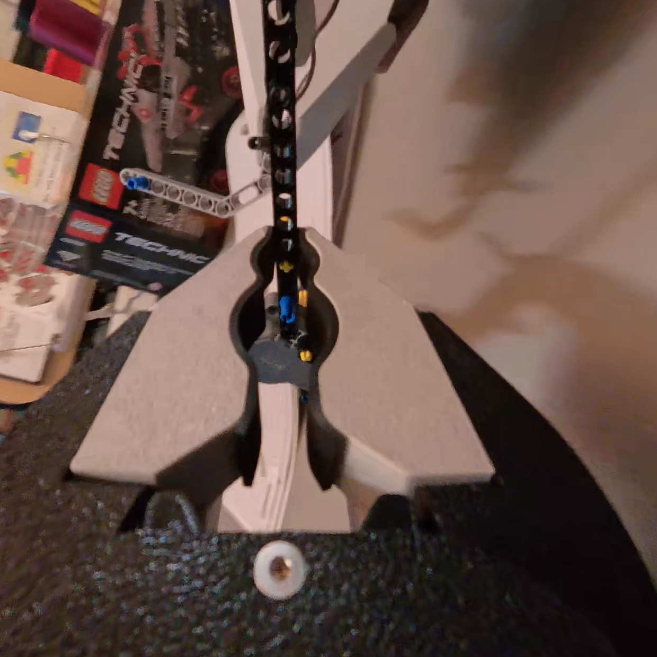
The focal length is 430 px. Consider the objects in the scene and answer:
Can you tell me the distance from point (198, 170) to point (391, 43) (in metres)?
0.269

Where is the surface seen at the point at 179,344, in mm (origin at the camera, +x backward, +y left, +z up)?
(-86, 31, -3)

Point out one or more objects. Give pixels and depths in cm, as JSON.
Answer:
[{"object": "black beam", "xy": [282, 121], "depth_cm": 10.3}]

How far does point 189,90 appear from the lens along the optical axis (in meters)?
0.348

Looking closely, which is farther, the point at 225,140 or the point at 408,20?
the point at 225,140

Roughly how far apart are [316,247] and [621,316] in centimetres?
11.5

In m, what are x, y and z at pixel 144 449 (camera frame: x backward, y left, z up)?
(-0.067, 0.030, -0.019)

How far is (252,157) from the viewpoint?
12.60 inches

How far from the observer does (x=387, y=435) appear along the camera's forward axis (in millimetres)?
74

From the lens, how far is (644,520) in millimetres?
153

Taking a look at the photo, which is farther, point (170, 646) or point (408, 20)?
point (408, 20)

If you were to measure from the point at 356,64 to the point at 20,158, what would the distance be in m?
0.420

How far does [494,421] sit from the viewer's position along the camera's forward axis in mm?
78

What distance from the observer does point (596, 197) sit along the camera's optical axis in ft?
0.564

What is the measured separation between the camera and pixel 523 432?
77mm

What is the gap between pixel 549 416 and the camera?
0.176 metres

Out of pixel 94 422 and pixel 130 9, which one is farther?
pixel 130 9

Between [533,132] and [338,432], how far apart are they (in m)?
0.183
